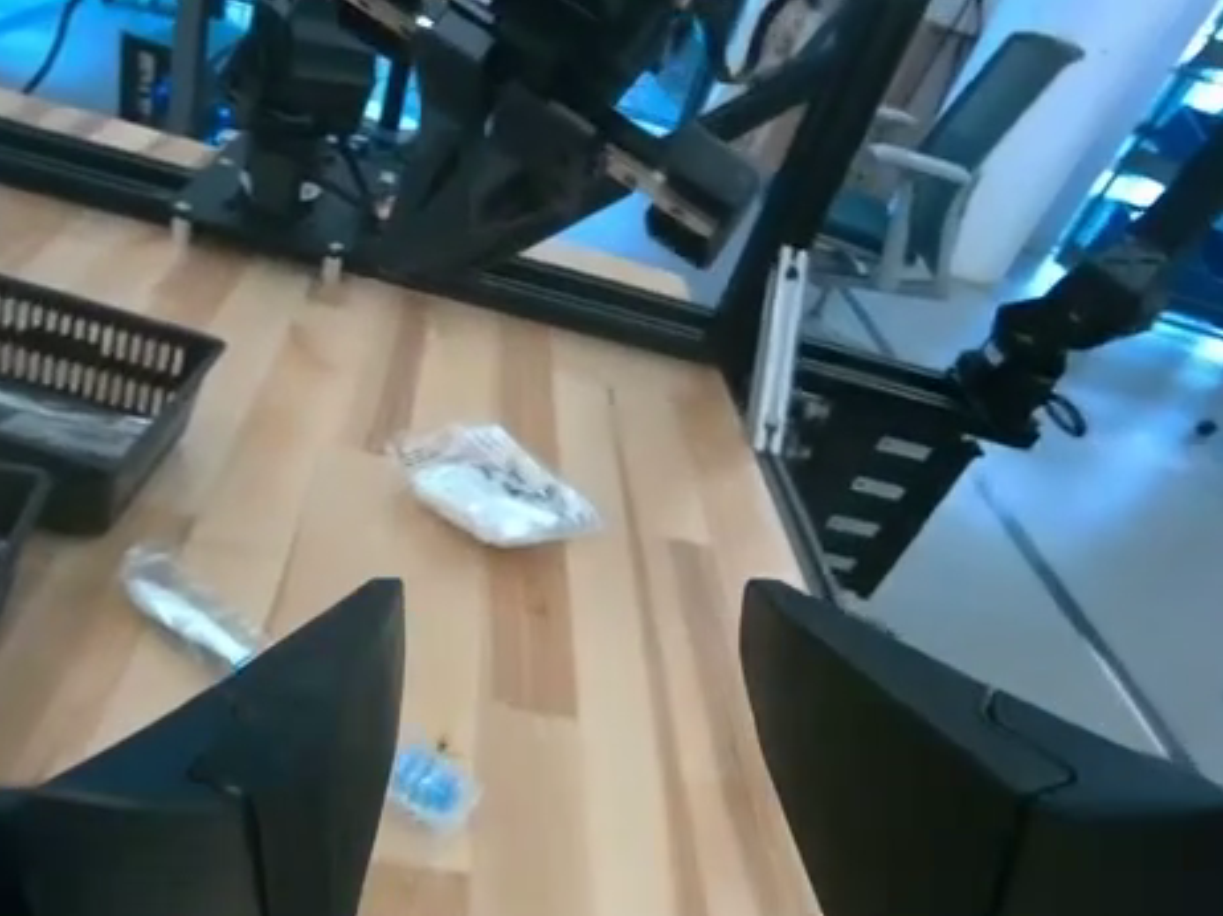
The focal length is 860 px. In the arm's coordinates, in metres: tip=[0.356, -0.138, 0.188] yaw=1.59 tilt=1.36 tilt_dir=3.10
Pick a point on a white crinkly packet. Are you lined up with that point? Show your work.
White crinkly packet: pixel (491, 485)
Spot straight below the gripper: below the image
Error right in the image ≈ 0.026 m
Error up in the image ≈ 0.291 m
Image right, in the arm's axes = (cos(yaw), sin(yaw)) = (cos(1.59), sin(1.59)) = (-0.019, 1.000)
Image up, in the arm's axes = (-sin(yaw), cos(yaw)) = (-1.000, -0.019)
Move = error right × image right + error up × image up = 0.026 × (-0.019, 1.000) + 0.291 × (-1.000, -0.019) = (-0.291, 0.020) m
Target = tip + move = (0.356, -0.138) + (-0.291, 0.020) = (0.065, -0.118) m
Length of the move = √((-0.291)² + 0.020²) = 0.292 m
Lined up (within 0.02 m)? 0.292 ≥ 0.02, so no
